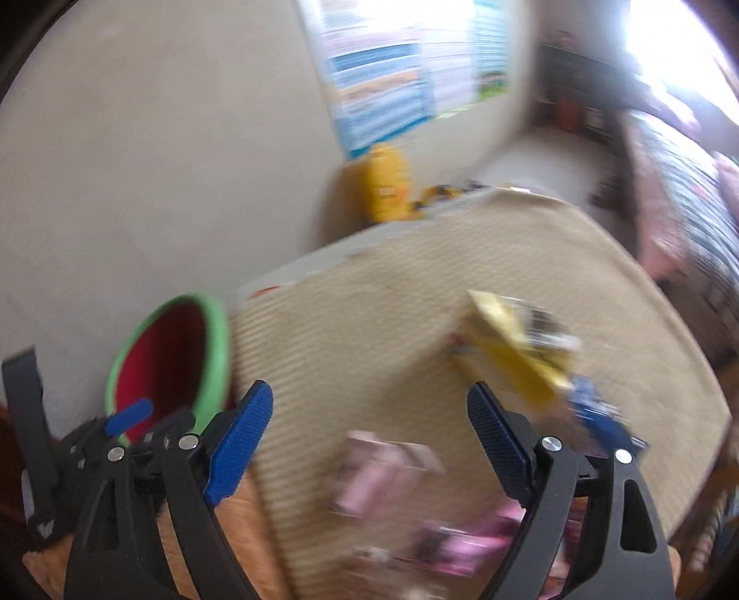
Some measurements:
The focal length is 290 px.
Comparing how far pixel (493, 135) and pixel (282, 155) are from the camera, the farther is pixel (493, 135).
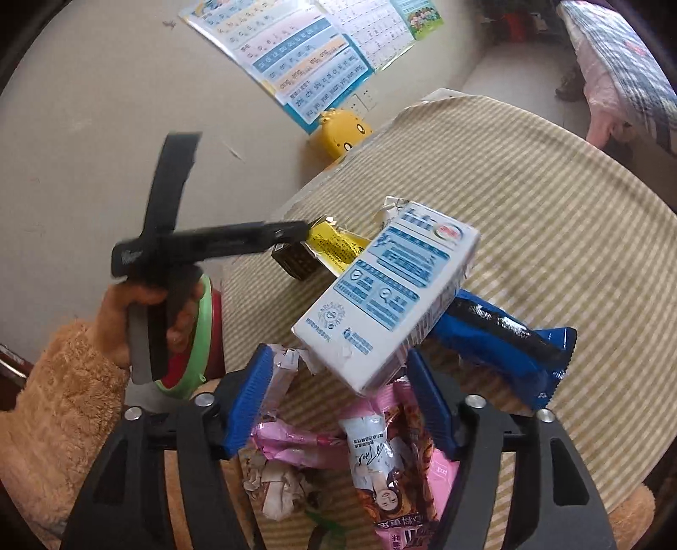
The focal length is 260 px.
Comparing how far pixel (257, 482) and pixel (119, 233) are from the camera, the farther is pixel (119, 233).
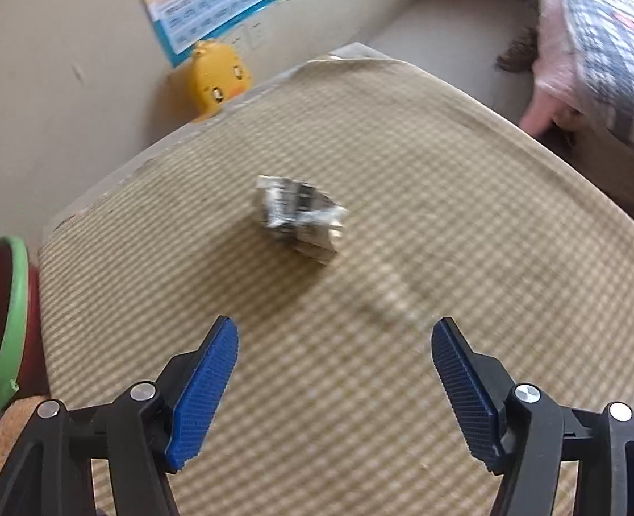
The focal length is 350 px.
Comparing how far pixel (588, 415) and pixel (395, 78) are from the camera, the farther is pixel (395, 78).
